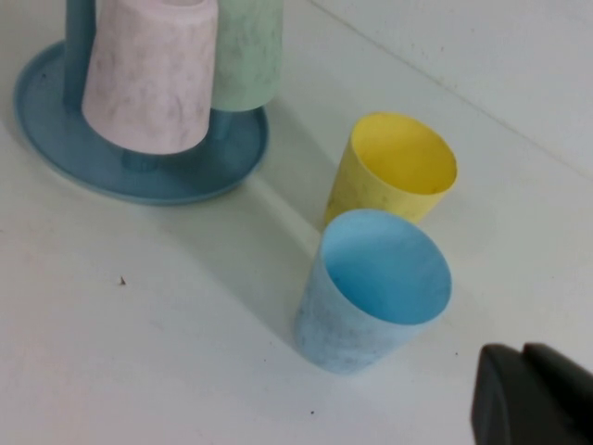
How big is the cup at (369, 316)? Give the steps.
True size ≈ 9.8 cm
Opposite edges: (351, 373), (402, 219)
Apparent size = sqrt((402 - 351)^2 + (373 - 219)^2) = 162 px
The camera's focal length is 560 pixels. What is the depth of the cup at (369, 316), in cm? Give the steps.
Depth = focal length * true size / apparent size = 560 * 9.8 / 162 = 33.9 cm
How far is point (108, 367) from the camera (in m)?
0.31
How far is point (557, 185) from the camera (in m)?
0.54
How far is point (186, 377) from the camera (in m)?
0.32
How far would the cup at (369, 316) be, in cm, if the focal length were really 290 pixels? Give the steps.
Depth = focal length * true size / apparent size = 290 * 9.8 / 162 = 17.5 cm
